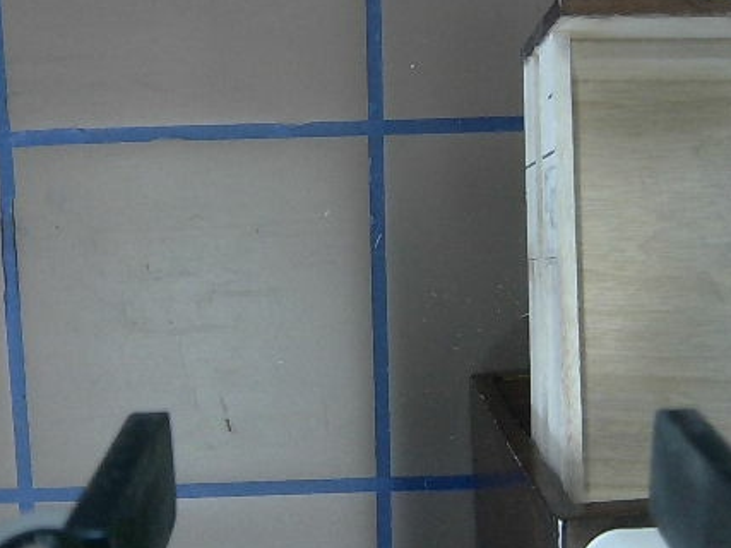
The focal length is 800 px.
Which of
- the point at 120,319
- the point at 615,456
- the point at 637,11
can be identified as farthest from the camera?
the point at 120,319

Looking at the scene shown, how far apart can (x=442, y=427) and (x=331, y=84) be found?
23.6 cm

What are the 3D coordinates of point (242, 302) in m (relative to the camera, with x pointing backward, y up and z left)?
(-0.524, -0.018, 0.081)

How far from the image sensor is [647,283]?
1.342 feet

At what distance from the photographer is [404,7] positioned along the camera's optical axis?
1.640ft

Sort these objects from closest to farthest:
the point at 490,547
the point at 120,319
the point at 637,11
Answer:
the point at 637,11 < the point at 490,547 < the point at 120,319

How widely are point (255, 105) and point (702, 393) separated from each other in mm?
308

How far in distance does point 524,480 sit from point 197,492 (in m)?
0.254

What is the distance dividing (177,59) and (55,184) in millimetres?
113

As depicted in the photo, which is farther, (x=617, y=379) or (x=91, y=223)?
(x=91, y=223)

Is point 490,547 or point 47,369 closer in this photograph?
point 490,547

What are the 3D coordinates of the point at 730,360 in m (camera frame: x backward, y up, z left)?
(-0.408, -0.043, -0.183)

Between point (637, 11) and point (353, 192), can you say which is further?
point (353, 192)

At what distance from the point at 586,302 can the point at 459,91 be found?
6.79 inches

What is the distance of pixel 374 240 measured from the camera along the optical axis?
0.521 m

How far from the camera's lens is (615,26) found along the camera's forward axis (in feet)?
1.160

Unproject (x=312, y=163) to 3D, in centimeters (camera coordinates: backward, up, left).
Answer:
(-51.3, 7.1, 3.4)

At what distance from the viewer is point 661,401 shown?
40.8 cm

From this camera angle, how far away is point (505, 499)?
1.393ft

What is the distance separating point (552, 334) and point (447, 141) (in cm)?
17.3

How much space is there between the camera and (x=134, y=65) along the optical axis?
0.501 meters

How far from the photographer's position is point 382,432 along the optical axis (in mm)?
539

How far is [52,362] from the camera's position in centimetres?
52.7
